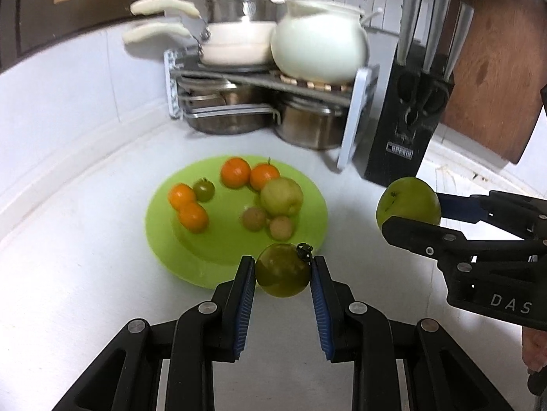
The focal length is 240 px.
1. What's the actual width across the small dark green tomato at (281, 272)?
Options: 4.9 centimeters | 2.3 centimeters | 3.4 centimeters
2.3 centimeters
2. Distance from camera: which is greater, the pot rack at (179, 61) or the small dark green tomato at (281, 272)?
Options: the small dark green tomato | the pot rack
the pot rack
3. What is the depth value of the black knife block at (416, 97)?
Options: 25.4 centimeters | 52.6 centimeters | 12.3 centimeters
25.4 centimeters
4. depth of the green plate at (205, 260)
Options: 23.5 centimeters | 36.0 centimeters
23.5 centimeters
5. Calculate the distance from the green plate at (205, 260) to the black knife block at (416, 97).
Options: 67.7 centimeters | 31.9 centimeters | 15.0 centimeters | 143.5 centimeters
31.9 centimeters
